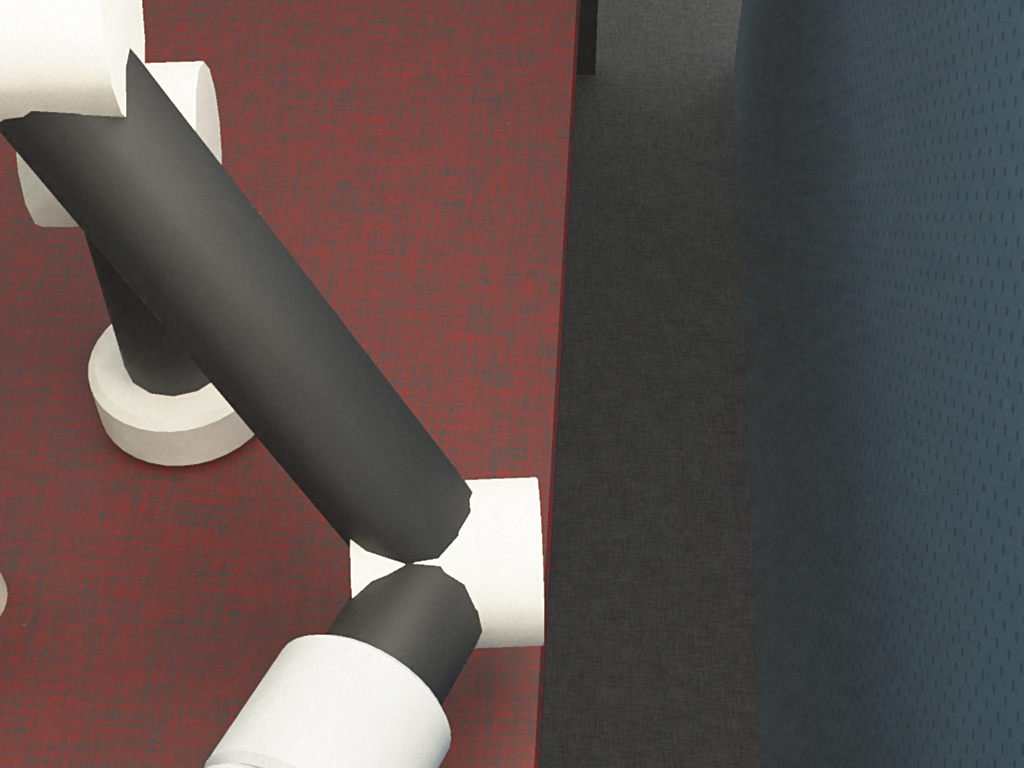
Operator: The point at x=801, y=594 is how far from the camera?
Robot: 1285 millimeters
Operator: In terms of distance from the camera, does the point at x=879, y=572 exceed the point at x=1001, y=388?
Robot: yes
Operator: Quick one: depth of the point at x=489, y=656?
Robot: 734 millimeters
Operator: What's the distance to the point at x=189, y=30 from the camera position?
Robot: 1012 millimeters
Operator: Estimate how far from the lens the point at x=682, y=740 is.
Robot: 1531 millimeters
